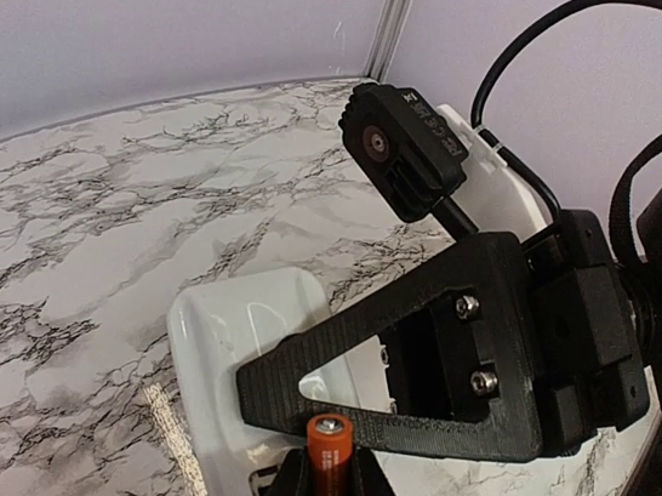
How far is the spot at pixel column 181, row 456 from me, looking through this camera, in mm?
239 millimetres
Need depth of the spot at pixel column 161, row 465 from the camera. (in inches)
9.1 inches
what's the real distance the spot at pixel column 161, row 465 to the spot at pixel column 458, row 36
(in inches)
27.9 inches
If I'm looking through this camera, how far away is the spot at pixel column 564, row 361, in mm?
95 millimetres
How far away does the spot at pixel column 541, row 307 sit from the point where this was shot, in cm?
10.3 centimetres
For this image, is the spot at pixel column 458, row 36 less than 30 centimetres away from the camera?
nope
